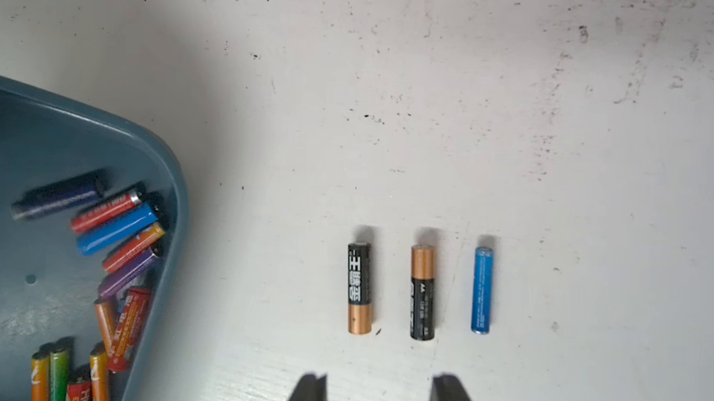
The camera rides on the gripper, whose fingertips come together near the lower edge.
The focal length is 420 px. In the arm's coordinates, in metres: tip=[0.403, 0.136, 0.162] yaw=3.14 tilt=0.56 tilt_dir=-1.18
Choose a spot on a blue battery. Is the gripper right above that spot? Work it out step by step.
Blue battery: pixel (481, 292)
Going straight down, the gripper lands at: (430, 271)
Offset right in the picture ≈ 0.027 m
Offset up in the picture ≈ -0.010 m
Picture right, in the arm's axes = (cos(yaw), sin(yaw)) = (cos(3.14), sin(3.14)) = (-1.000, 0.002)
Picture up, in the arm's axes = (-sin(yaw), cos(yaw)) = (-0.002, -1.000)
Move = offset right × picture right + offset up × picture up = 0.027 × (-1.000, 0.002) + (-0.010) × (-0.002, -1.000) = (-0.027, 0.010) m
New position = tip + move = (0.403, 0.136) + (-0.027, 0.010) = (0.376, 0.146) m
Distance to move = √((-0.027)² + 0.010²) = 0.029 m
Lined up (within 0.02 m)? 0.029 ≥ 0.02, so no
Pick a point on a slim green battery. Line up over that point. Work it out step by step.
Slim green battery: pixel (59, 357)
Going straight down, the gripper lands at: (430, 271)
Offset right in the picture ≈ -0.251 m
Offset up in the picture ≈ -0.066 m
Picture right, in the arm's axes = (cos(yaw), sin(yaw)) = (cos(3.14), sin(3.14)) = (-1.000, 0.002)
Picture up, in the arm's axes = (-sin(yaw), cos(yaw)) = (-0.002, -1.000)
Move = offset right × picture right + offset up × picture up = -0.251 × (-1.000, 0.002) + (-0.066) × (-0.002, -1.000) = (0.251, 0.065) m
New position = tip + move = (0.403, 0.136) + (0.251, 0.065) = (0.654, 0.201) m
Distance to move = √(0.251² + 0.065²) = 0.259 m
Lined up before moving (within 0.02 m)? 0.259 ≥ 0.02, so no
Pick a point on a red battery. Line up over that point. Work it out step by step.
Red battery: pixel (126, 200)
Going straight down, the gripper lands at: (430, 271)
Offset right in the picture ≈ -0.200 m
Offset up in the picture ≈ 0.034 m
Picture right, in the arm's axes = (cos(yaw), sin(yaw)) = (cos(3.14), sin(3.14)) = (-1.000, 0.002)
Picture up, in the arm's axes = (-sin(yaw), cos(yaw)) = (-0.002, -1.000)
Move = offset right × picture right + offset up × picture up = -0.200 × (-1.000, 0.002) + 0.034 × (-0.002, -1.000) = (0.200, -0.034) m
New position = tip + move = (0.403, 0.136) + (0.200, -0.034) = (0.603, 0.102) m
Distance to move = √(0.200² + (-0.034)²) = 0.203 m
Lined up before moving (within 0.02 m)? 0.203 ≥ 0.02, so no
